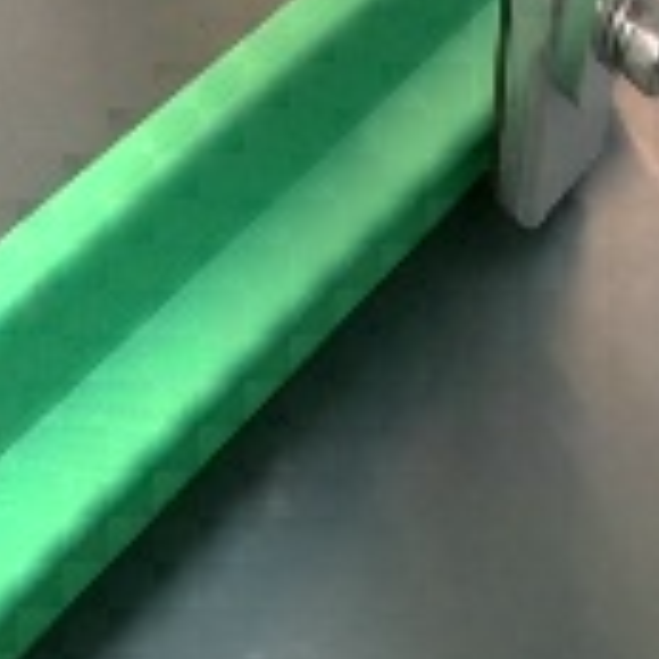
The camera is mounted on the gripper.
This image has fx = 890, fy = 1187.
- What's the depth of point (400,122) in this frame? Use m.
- around 0.143 metres
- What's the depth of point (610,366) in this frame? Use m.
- around 0.131 metres
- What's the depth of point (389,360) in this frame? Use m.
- around 0.134 metres
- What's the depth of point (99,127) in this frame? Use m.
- around 0.158 metres
